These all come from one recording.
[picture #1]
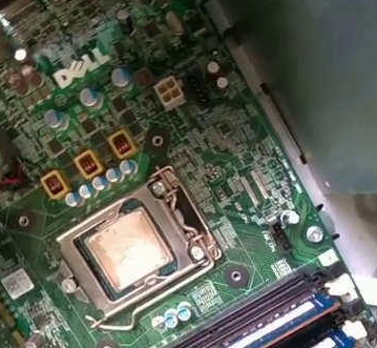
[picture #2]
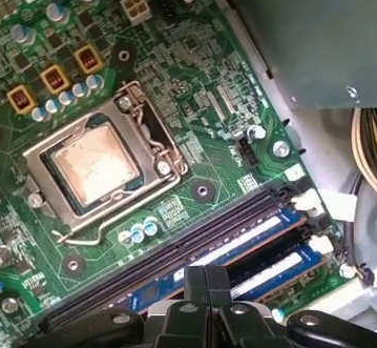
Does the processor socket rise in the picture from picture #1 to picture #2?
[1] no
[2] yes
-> [2] yes
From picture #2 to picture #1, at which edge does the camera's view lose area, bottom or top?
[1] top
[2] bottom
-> [2] bottom
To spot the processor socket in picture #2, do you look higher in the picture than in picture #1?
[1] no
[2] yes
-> [2] yes
